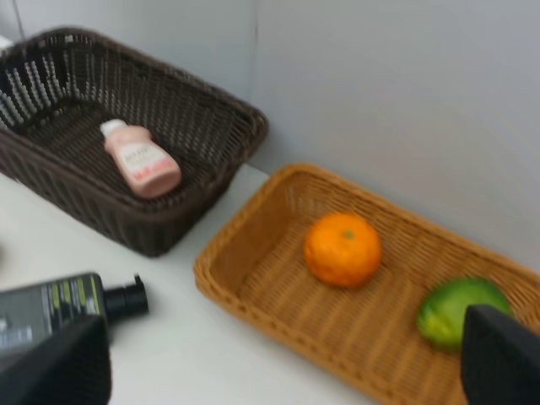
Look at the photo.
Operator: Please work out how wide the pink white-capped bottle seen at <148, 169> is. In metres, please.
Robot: I'd put it at 0.05 m.
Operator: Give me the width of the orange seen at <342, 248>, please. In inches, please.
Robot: Around 3 in, I'd say.
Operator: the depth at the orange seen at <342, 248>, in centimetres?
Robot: 48 cm from the camera.
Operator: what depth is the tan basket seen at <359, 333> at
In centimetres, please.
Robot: Around 48 cm.
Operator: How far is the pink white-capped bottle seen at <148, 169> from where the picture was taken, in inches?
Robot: The camera is 21 in from the pink white-capped bottle seen at <148, 169>.
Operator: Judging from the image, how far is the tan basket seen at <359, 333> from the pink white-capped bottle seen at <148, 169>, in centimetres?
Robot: It comes to 26 cm.
